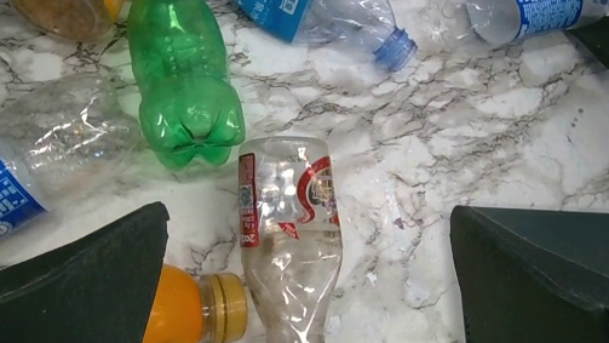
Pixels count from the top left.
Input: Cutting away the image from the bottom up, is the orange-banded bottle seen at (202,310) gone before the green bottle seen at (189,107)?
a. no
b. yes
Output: b.
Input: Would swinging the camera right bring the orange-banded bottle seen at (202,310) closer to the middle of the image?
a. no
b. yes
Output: a.
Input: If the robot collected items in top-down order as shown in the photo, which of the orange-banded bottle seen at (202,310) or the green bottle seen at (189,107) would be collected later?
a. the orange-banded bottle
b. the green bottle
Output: a.
